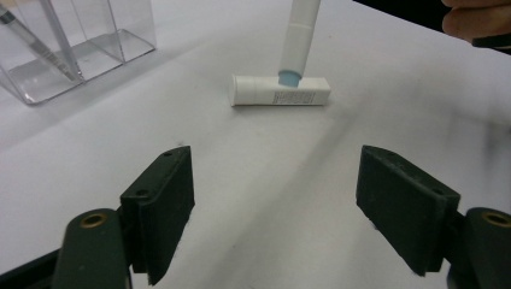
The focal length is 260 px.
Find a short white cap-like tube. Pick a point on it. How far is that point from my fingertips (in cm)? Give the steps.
Where the fingertips would meet: at (277, 162), depth ≈ 11.4 cm
Short white cap-like tube: at (252, 90), depth ≈ 21.7 cm
Forward = object depth - fingertip depth = 21.7 - 11.4 = 10.3 cm
Right of the fingertips ≈ -1.2 cm
Down from the fingertips ≈ -5.2 cm
Straight-line distance = sqrt(forward^2 + right^2 + down^2) = sqrt(10.3^2 + (-1.2)^2 + (-5.2)^2) = 11.6 cm
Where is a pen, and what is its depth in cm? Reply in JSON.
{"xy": [50, 55], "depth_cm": 18.9}
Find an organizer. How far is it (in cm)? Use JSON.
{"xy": [70, 39], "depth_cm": 19.4}
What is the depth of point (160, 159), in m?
0.09
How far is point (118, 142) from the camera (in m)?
0.19
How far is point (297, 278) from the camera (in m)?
0.15
